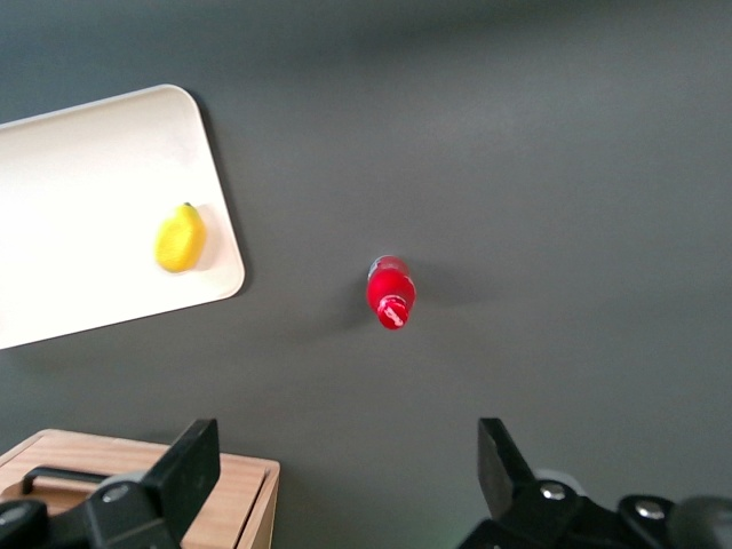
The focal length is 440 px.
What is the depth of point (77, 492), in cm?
48.4
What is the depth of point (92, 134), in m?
0.537
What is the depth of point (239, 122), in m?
0.537
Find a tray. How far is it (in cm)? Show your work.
Pixel: (95, 172)
Opposite edges: (76, 108), (125, 320)
Size in the image = √((125 - 76)² + (320 - 108)²) = 218 px
Real size ≈ 27.0 cm
Depth = focal length · real size / size in the image = 440 · 27.0 / 218 = 54.5 cm
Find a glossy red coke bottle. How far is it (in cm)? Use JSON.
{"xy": [390, 286], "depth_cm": 42.8}
